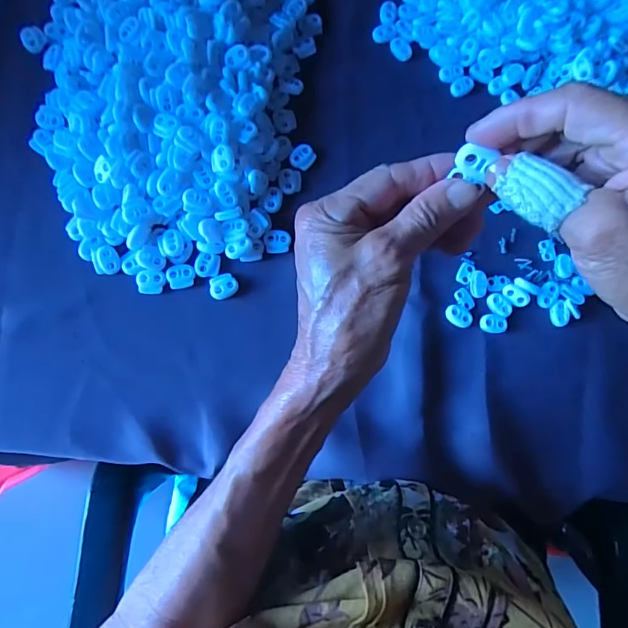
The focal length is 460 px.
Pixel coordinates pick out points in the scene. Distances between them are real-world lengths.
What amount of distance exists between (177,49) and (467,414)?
0.37 m

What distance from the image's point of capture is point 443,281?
0.39 metres

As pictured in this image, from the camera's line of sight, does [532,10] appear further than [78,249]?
Yes

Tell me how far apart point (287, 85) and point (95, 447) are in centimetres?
32.7

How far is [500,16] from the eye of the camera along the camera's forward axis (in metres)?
0.40

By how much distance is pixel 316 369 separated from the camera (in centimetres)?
21.3

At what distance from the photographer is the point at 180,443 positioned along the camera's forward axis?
1.146 feet

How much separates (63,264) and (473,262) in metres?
0.33

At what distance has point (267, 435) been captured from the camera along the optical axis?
22.5cm

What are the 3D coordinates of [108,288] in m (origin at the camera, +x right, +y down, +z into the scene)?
(-0.160, -0.020, 0.361)

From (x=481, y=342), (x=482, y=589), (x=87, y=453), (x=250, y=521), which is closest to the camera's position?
(x=250, y=521)

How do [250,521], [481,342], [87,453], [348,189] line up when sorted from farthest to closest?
[481,342]
[87,453]
[250,521]
[348,189]

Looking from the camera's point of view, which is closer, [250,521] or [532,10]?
[250,521]

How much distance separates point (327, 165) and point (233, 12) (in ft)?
0.47

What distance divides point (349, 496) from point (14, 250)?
315 mm

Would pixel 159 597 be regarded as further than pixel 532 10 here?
No

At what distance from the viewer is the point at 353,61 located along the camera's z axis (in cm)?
41.3

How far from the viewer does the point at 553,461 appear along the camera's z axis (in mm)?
368

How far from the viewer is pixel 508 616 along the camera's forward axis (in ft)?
0.90

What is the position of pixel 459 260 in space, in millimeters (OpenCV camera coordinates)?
(122, -45, 391)

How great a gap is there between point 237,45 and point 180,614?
392 millimetres

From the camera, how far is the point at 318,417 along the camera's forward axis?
0.739ft

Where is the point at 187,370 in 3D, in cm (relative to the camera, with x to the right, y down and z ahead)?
(-9.7, 4.4, 35.7)
